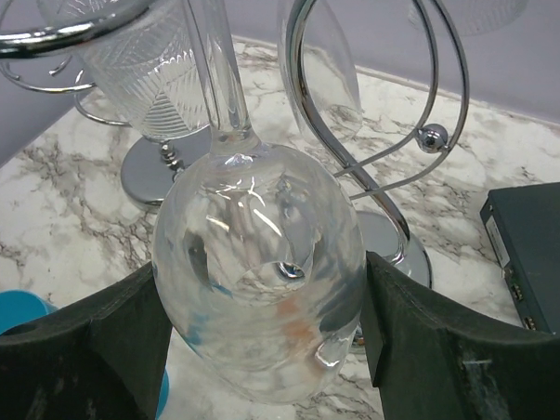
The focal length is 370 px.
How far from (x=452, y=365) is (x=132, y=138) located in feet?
1.824

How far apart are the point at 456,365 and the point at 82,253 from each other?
0.468 metres

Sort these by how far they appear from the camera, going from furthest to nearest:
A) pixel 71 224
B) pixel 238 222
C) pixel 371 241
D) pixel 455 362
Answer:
pixel 71 224 > pixel 371 241 > pixel 238 222 > pixel 455 362

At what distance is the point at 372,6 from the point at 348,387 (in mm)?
463

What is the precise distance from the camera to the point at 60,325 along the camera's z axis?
7.9 cm

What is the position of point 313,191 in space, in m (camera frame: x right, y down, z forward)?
(0.009, -0.005, 0.093)

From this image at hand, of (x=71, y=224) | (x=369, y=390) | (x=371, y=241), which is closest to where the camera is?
(x=369, y=390)

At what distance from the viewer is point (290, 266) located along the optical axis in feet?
0.285

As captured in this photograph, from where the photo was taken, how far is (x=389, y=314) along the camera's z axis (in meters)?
0.108

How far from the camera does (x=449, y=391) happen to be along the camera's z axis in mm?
67

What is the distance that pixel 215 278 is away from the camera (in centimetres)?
9.1

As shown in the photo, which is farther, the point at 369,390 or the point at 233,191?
the point at 369,390

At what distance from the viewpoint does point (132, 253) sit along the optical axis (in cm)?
43.2

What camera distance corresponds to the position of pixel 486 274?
1.156ft

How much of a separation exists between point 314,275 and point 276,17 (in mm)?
577

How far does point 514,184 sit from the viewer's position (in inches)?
15.84

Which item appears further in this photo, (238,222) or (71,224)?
(71,224)

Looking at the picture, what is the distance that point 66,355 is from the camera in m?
0.069

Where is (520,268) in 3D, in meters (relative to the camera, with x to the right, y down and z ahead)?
(0.211, 0.051, 0.311)

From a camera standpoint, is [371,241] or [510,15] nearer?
[371,241]

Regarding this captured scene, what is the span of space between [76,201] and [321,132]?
0.409m

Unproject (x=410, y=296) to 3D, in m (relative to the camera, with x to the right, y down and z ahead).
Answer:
(0.034, 0.023, 0.094)

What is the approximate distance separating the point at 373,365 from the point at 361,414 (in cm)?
21.7
